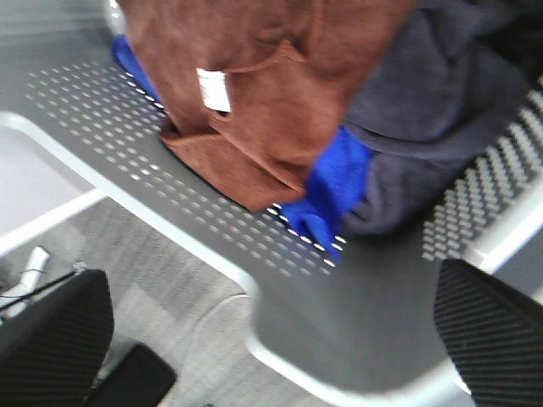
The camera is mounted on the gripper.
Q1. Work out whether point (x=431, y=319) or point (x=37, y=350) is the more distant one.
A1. Point (x=431, y=319)

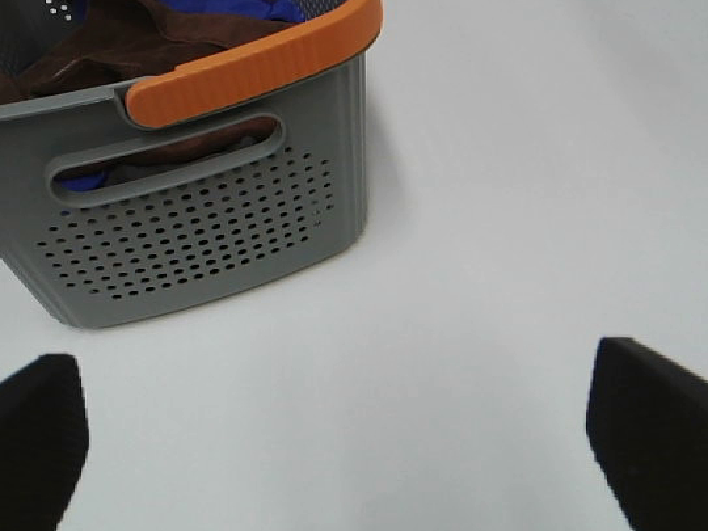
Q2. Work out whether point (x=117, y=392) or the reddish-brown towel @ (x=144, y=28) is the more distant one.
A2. The reddish-brown towel @ (x=144, y=28)

